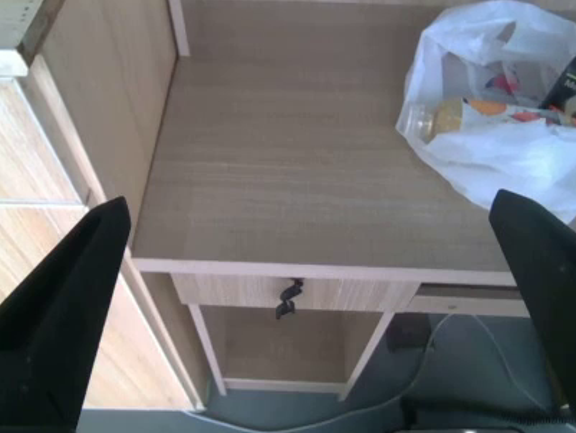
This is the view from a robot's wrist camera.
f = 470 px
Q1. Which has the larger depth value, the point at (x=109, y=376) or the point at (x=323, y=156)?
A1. point at (x=109, y=376)

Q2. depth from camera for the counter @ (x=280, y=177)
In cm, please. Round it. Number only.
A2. 55

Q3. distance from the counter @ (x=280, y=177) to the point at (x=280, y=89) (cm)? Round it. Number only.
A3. 15

